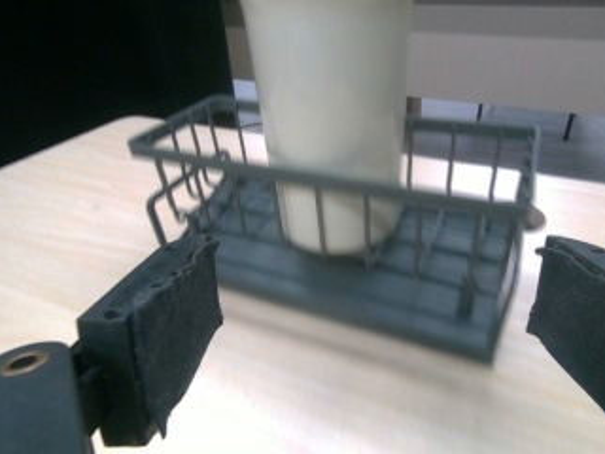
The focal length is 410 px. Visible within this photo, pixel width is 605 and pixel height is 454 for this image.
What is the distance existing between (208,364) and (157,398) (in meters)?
0.205

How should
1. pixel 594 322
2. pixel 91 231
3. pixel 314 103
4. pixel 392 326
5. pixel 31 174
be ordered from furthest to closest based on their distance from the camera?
pixel 31 174 > pixel 91 231 > pixel 392 326 > pixel 314 103 > pixel 594 322

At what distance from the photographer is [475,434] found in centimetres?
21.2

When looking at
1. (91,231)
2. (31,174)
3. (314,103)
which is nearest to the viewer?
(314,103)

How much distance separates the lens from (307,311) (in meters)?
0.297

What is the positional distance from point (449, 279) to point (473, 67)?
1382 millimetres

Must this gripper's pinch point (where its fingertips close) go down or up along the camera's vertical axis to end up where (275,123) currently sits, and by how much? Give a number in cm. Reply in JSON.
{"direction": "up", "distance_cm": 6.1}

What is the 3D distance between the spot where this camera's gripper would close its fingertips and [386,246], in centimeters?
17.0

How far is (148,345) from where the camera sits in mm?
71

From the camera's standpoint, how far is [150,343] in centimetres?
7.2

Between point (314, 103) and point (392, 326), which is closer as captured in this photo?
point (314, 103)

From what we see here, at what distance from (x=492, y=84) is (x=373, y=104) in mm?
1419

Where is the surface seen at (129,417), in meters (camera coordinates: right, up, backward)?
(-0.029, -0.032, -0.072)

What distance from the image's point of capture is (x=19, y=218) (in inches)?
17.11

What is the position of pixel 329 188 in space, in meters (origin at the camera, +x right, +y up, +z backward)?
(0.015, 0.020, -0.218)

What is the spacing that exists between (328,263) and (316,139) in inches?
3.75

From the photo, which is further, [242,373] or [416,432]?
[242,373]

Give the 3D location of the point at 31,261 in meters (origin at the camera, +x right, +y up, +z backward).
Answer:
(-0.233, -0.030, -0.374)

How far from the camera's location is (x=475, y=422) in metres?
0.217

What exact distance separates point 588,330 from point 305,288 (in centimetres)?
19.8

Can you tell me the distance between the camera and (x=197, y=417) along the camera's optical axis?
239 millimetres

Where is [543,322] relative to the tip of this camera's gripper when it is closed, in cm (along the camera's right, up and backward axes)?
(3.8, -1.6, 1.9)

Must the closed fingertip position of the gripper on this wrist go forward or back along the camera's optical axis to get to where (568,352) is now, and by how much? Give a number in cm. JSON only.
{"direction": "back", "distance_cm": 2.8}

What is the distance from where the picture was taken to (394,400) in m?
0.234

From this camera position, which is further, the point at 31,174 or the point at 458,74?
the point at 458,74

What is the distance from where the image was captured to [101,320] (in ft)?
0.215

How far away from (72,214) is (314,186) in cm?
31.8
